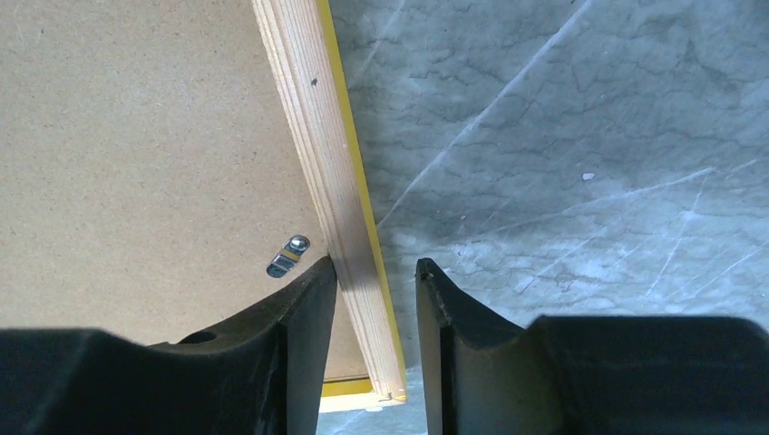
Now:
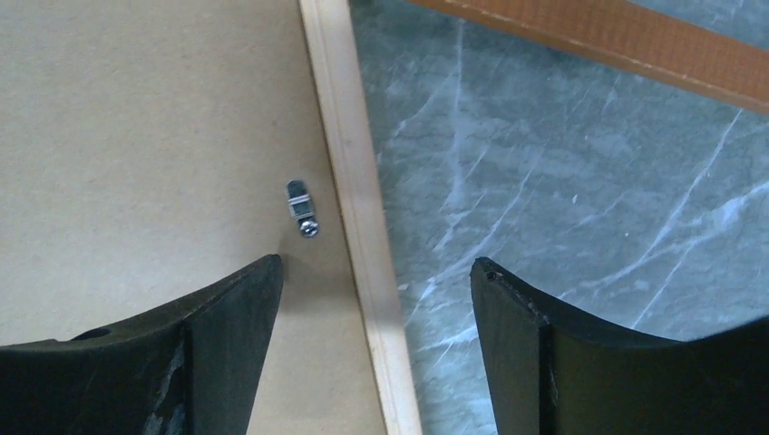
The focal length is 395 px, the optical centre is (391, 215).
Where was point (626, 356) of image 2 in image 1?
on the gripper
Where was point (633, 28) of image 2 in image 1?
out of view
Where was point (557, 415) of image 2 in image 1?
on the gripper
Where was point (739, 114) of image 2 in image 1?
out of view
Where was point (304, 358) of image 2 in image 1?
out of view
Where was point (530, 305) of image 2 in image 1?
on the gripper
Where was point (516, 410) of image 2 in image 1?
on the gripper
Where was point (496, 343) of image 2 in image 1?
on the gripper
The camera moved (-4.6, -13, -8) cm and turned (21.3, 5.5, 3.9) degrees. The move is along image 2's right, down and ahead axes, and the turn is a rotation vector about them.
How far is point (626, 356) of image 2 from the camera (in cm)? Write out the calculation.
Match in image 1: it moves with the camera, so can't triangulate
Estimated depth ≈ 5.1 cm
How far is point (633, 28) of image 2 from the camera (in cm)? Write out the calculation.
Match in image 1: out of view, so can't triangulate
Estimated depth ≈ 13.7 cm
